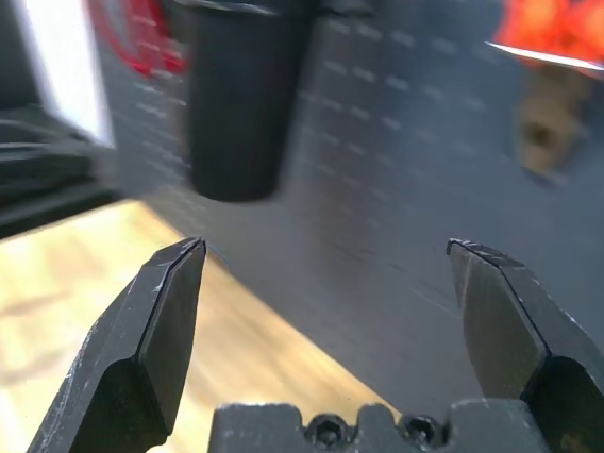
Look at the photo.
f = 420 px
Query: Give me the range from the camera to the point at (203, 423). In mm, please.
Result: About 338 millimetres.
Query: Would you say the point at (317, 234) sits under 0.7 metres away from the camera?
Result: Yes.
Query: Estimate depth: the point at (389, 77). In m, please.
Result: About 0.25 metres.
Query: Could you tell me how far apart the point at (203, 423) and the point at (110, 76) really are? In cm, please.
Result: About 46 centimetres.
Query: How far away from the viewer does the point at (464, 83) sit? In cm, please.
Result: About 22 centimetres.
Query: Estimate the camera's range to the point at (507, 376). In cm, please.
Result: About 9 centimetres.
